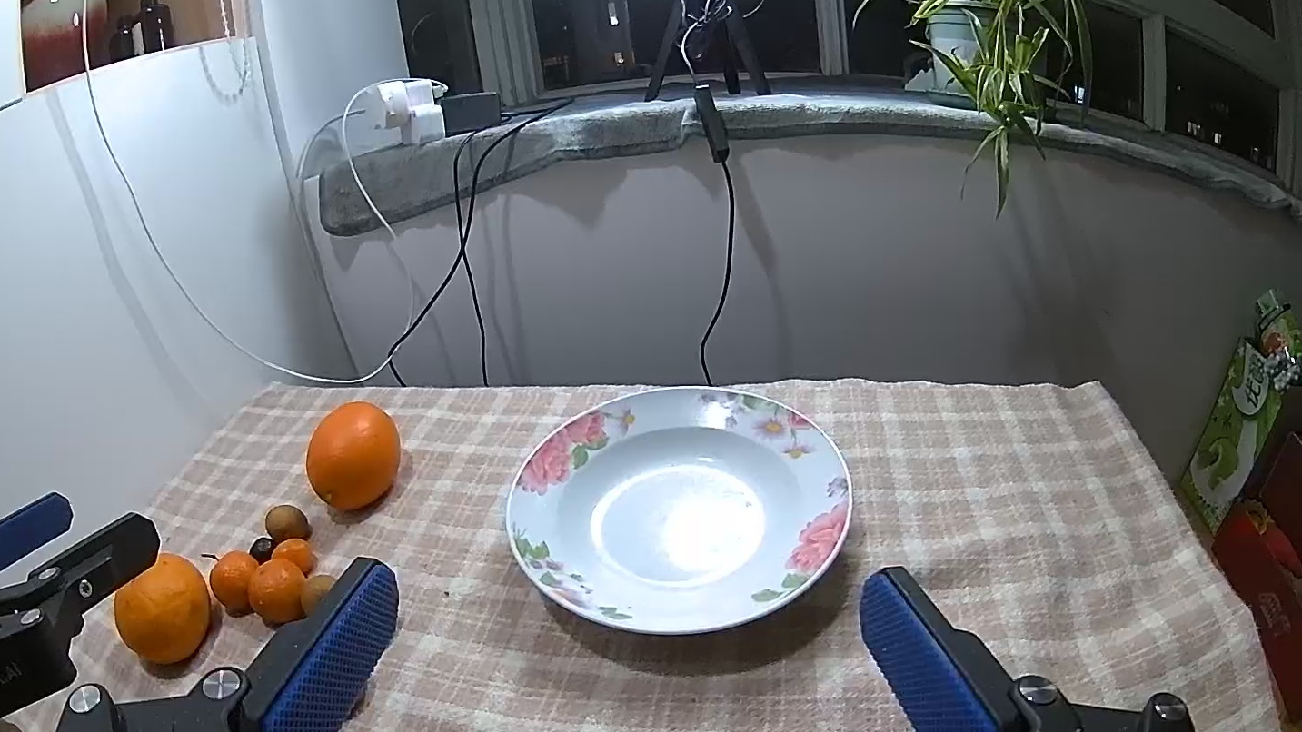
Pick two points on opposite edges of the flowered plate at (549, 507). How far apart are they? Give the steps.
True size ≈ 17.4 cm
Opposite edges: (504, 511), (851, 511)
Apparent size = 851 − 504 = 347 px
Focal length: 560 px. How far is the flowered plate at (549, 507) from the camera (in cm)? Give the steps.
Distance = focal length × true size / apparent size = 560 × 17.4 / 347 = 28.1 cm
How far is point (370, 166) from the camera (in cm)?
51.7
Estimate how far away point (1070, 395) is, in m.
0.34
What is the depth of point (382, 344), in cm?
65.6
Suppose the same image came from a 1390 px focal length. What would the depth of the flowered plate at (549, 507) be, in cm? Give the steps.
Distance = focal length × true size / apparent size = 1390 × 17.4 / 347 = 69.7 cm
